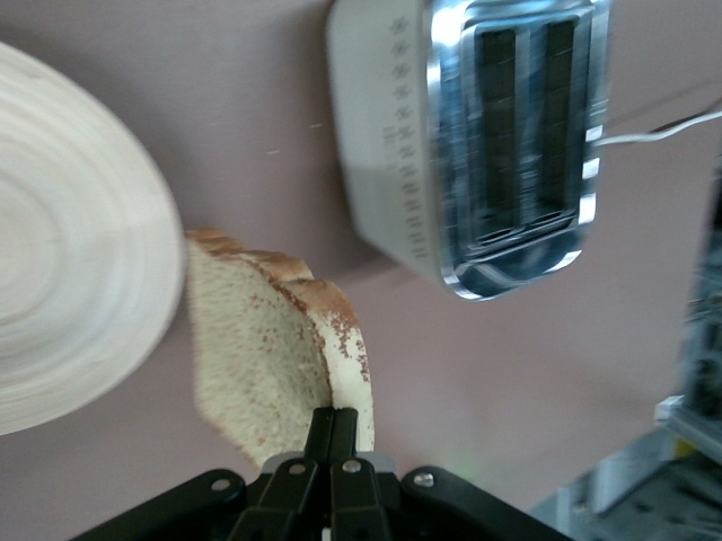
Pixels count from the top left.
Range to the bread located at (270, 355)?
Roughly 18.9 cm.
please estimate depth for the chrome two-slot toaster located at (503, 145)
Roughly 31.0 cm.
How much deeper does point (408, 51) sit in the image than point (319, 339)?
Roughly 11.7 cm.
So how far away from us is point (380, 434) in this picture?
Roughly 60.0 cm.
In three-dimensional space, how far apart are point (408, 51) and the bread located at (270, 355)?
Roughly 20.3 cm.
